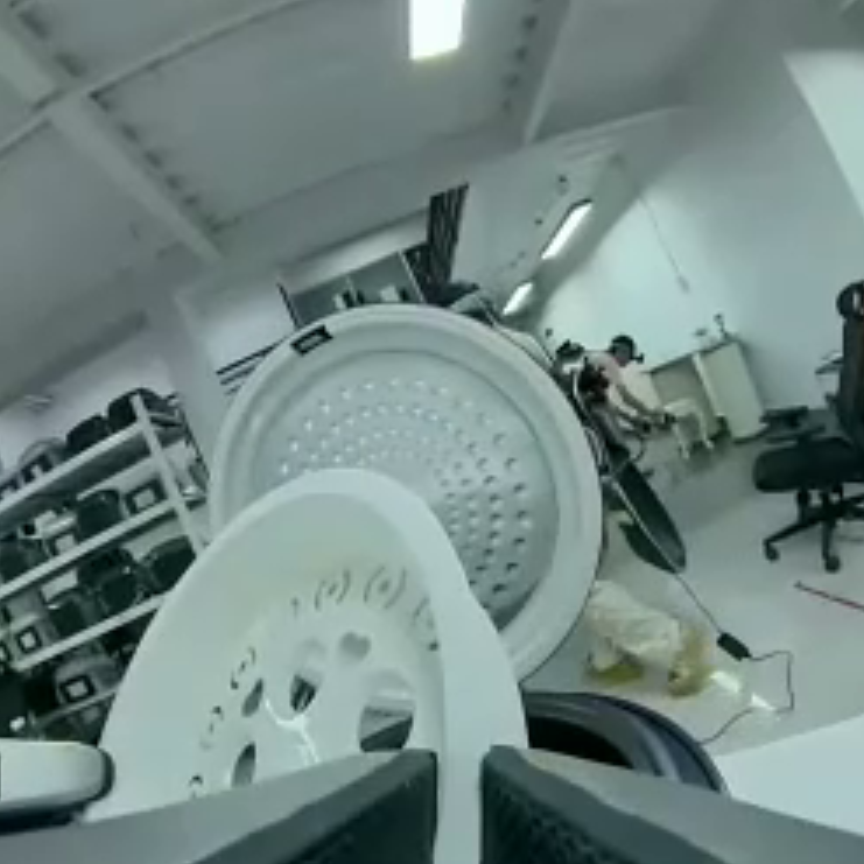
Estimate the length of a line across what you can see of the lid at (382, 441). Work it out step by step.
True span ≈ 25.1 cm
Endpoints: (252, 378), (598, 546)
Span in the image = √((598 - 252)² + (546 - 378)²) = 385 px
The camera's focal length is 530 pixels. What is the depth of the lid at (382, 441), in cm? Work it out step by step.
Depth = focal length × true span / span in the image = 530 × 25.1 / 385 = 34.6 cm
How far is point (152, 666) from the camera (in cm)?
21.3
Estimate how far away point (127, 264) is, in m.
2.693
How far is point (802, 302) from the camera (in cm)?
286.0
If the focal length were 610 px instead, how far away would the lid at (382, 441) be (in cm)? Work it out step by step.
Depth = focal length × true span / span in the image = 610 × 25.1 / 385 = 39.8 cm
